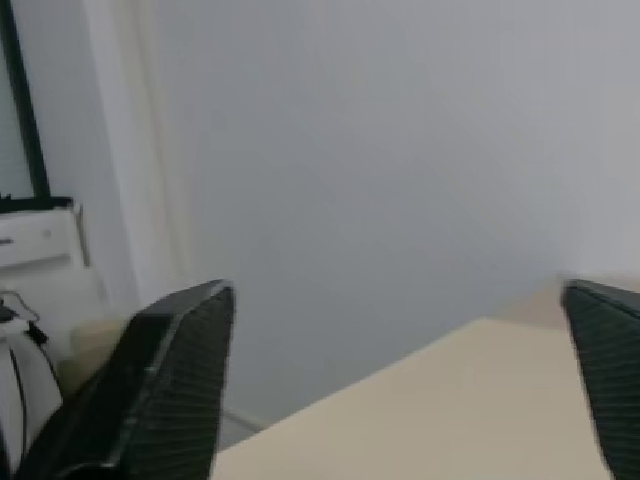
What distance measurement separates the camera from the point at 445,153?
80.2 centimetres

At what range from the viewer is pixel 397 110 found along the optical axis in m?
0.83

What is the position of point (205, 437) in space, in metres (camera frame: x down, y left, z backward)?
(0.029, 0.017, -0.083)

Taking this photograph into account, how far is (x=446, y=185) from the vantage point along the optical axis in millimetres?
811

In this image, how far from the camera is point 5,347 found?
1121 mm

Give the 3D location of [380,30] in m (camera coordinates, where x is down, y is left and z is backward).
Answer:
(-0.310, -0.090, -0.827)

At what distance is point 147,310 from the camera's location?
0.08m

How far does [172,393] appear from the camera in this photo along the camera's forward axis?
2.77 inches

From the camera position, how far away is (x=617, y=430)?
81 mm

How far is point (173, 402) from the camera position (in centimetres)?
7.0

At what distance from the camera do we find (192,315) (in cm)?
8.1
